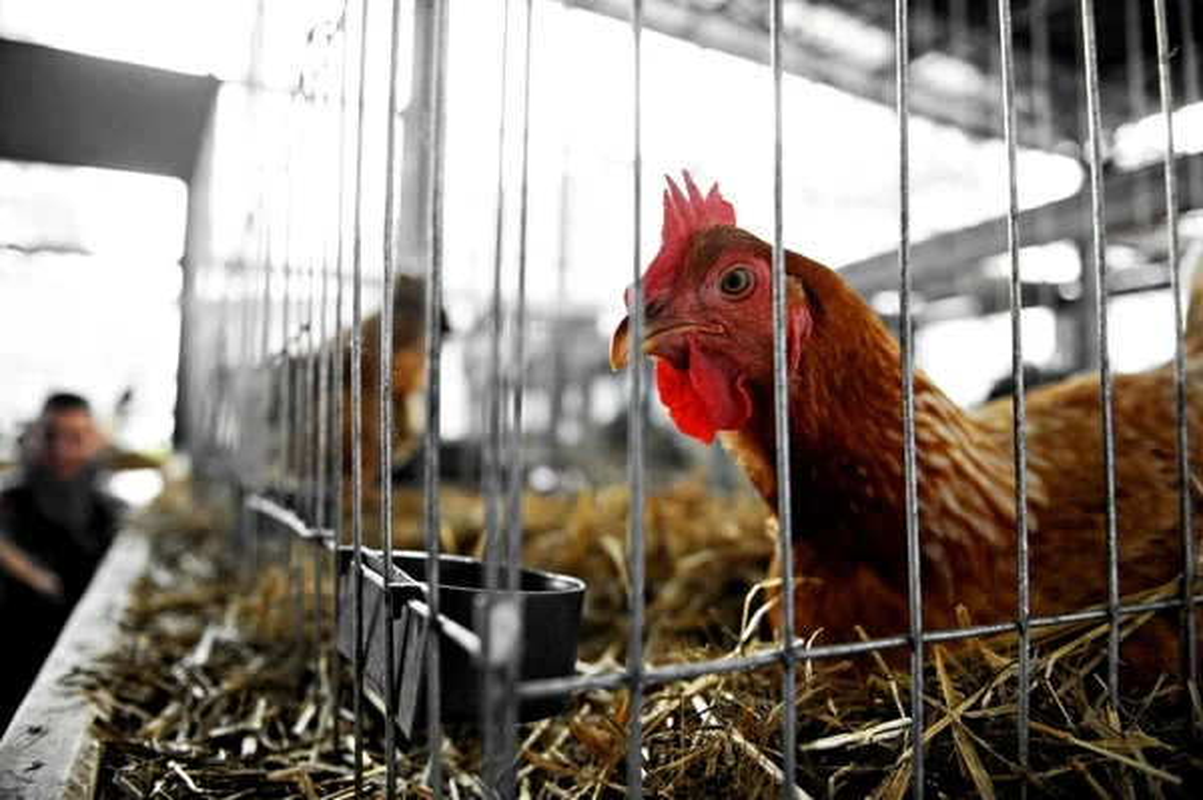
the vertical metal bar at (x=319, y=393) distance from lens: 616 millimeters
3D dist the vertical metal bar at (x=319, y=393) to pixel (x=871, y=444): 319 millimeters
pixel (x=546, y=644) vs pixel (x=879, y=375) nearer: Pixel (x=546, y=644)
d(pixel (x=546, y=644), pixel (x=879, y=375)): 225 millimeters
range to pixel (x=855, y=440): 520 millimeters
